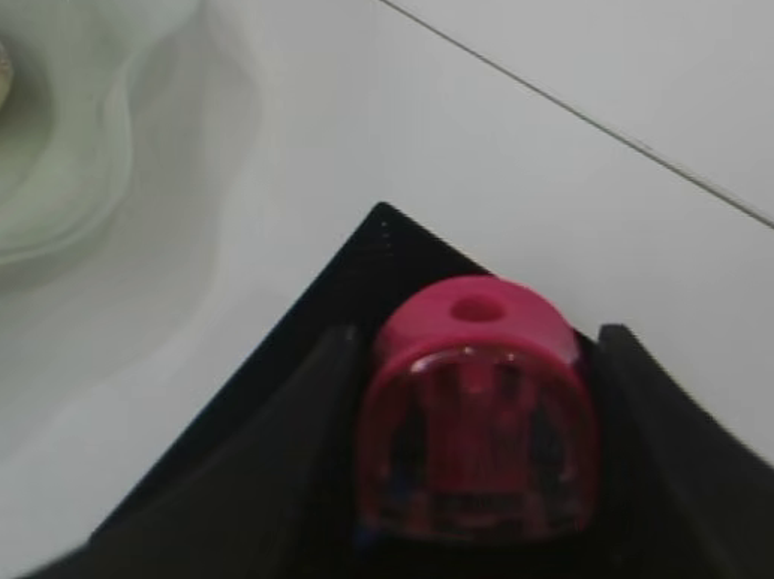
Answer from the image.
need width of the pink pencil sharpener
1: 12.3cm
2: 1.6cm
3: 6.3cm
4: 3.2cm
4
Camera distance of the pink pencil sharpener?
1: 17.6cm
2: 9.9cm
2
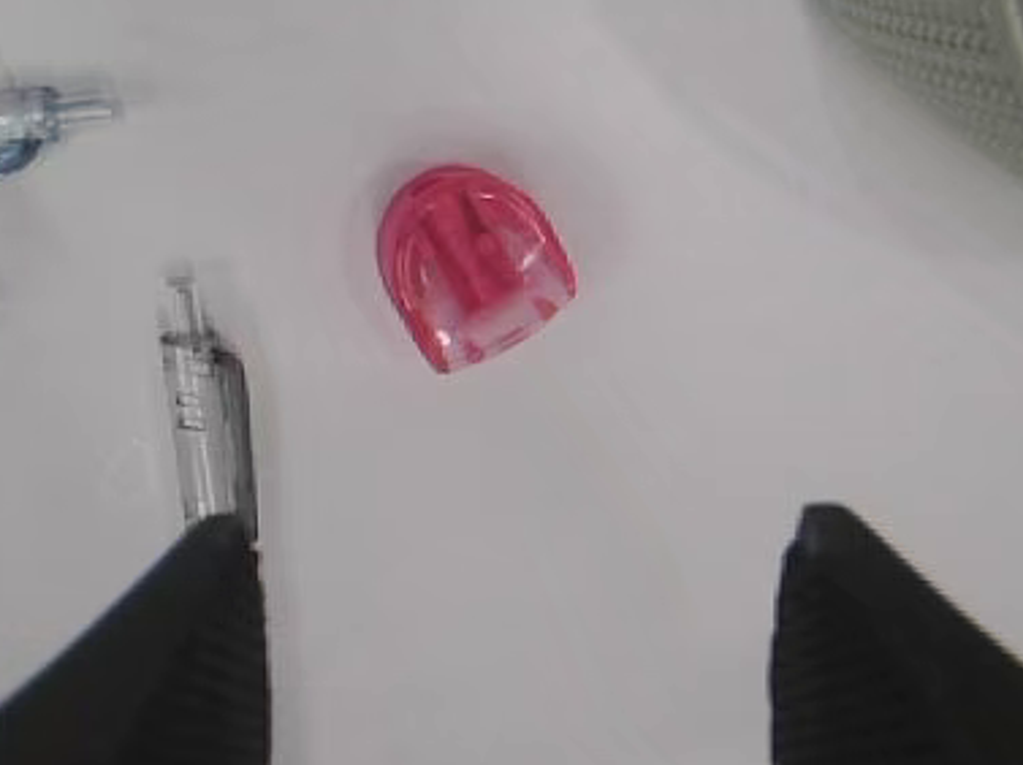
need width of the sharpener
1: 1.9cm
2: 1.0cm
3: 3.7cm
3
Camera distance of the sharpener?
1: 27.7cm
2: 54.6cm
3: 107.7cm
1
